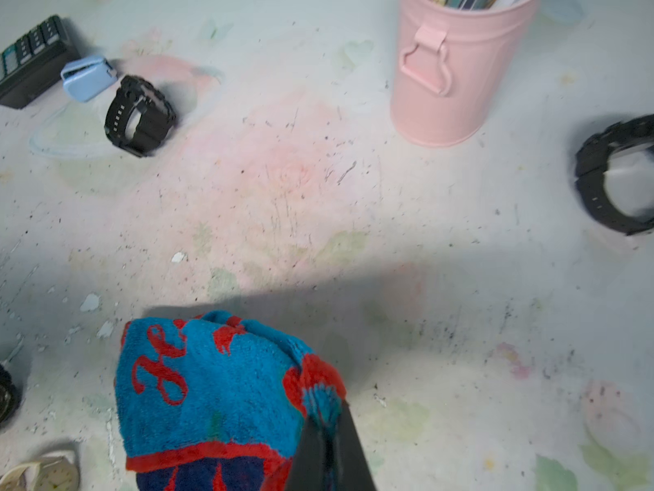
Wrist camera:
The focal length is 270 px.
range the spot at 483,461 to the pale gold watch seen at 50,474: 34.1 cm
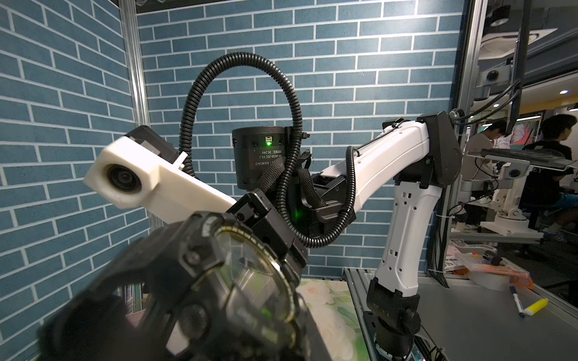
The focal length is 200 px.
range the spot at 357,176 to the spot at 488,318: 58.3 cm
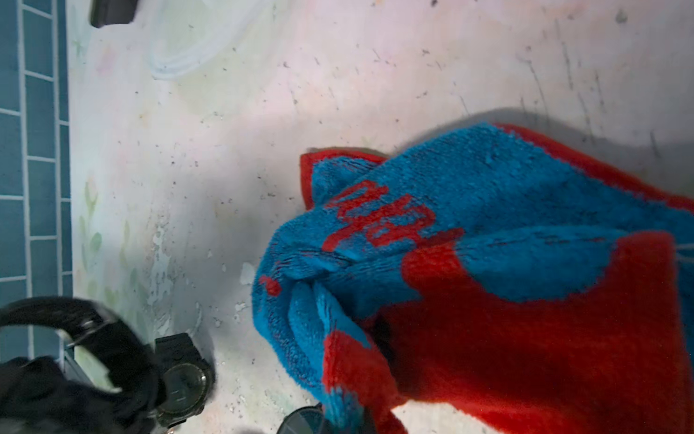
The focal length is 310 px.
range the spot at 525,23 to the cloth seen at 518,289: 10.3 cm
